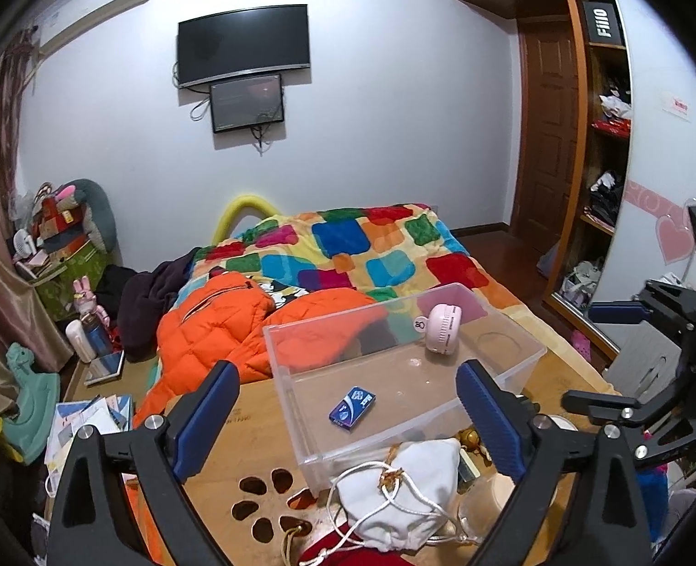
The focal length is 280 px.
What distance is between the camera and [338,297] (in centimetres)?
50.3

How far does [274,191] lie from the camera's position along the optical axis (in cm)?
157.5

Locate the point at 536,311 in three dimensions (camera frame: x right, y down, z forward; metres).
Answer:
(1.067, 0.161, 1.333)

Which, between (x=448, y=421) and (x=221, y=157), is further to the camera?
(x=221, y=157)

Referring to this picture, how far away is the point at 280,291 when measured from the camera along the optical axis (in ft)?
1.935

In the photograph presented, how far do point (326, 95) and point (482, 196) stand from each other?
150.4cm

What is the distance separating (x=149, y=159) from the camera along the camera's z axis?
1.188 metres

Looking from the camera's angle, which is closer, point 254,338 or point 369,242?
point 254,338

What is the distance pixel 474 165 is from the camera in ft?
6.293

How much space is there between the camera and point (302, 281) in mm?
754

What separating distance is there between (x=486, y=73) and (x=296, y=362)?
2353 millimetres

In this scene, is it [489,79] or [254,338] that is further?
[489,79]

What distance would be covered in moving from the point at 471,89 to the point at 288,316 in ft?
6.908

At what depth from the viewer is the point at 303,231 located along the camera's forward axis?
0.886 meters

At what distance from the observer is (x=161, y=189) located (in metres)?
1.305

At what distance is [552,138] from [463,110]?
0.722 meters

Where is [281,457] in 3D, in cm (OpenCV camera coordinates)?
(-6.3, 16.5, 22.5)

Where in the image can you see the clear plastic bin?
[303, 429]
